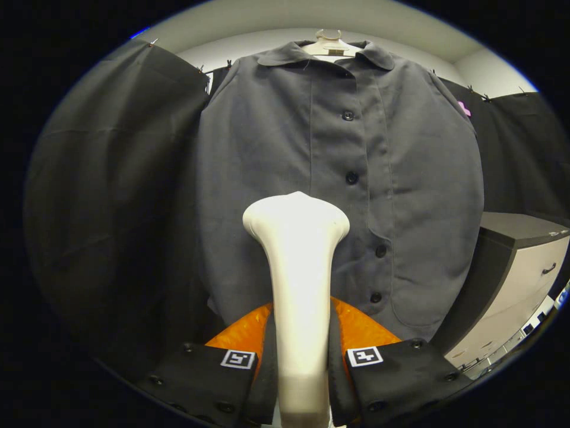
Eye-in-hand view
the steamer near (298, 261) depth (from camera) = 12.3 cm
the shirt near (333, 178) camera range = 22.9 cm
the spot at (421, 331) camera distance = 18.9 cm
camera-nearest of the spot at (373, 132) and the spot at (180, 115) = the spot at (373, 132)
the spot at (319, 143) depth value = 23.1 cm
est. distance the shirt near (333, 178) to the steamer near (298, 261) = 14.5 cm
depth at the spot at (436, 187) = 20.1 cm
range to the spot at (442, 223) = 19.7 cm
